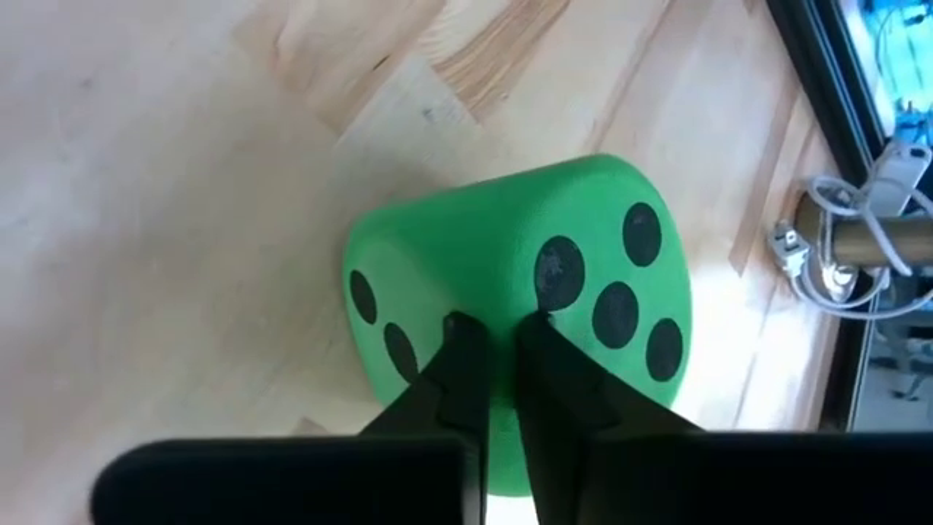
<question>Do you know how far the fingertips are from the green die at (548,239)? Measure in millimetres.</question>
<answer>26mm.</answer>
